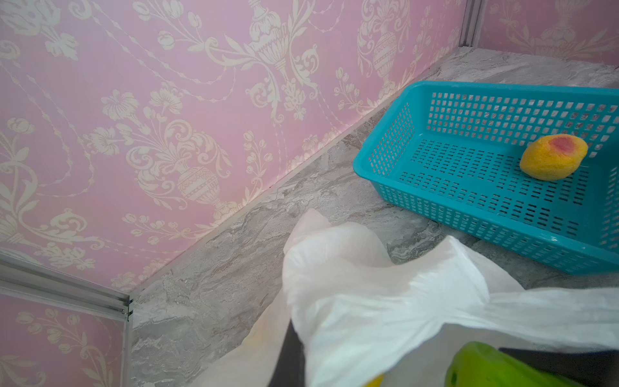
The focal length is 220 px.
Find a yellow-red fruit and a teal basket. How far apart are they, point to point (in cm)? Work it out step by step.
Yellow-red fruit: at (553, 156), depth ~ 34.3 cm
Teal basket: at (437, 159), depth ~ 47.1 cm
Gap in the image plane ~ 10.8 cm
Depth gap = 47.1 - 34.3 = 12.8 cm
Straight-line distance = sqrt(gap in the image plane**2 + depth gap**2) = sqrt(10.8**2 + 12.8**2) = 16.7 cm
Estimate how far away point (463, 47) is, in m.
0.681
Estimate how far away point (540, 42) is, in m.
0.590
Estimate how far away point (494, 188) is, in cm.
39.4
